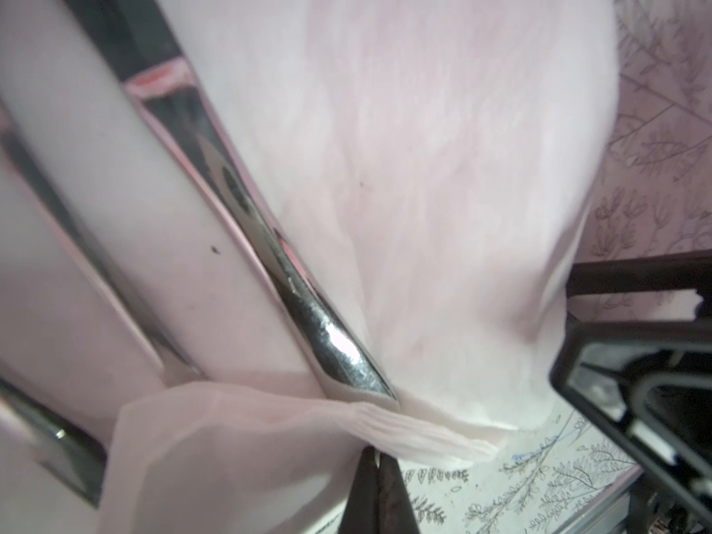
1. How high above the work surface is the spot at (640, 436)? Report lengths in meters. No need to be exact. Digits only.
0.05
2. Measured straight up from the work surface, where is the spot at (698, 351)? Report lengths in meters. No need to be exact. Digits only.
0.05
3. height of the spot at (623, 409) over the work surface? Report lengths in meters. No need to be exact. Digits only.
0.05
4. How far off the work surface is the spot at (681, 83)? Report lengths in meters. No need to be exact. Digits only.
0.00
